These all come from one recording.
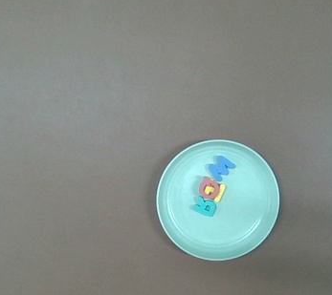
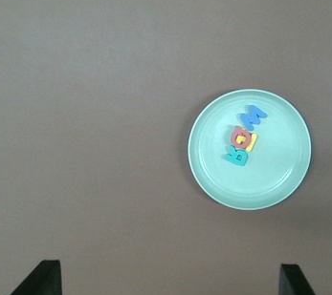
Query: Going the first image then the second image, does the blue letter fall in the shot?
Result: No
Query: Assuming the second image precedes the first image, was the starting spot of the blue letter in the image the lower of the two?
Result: No
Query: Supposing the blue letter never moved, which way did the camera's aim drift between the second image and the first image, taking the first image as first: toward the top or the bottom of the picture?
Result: The bottom
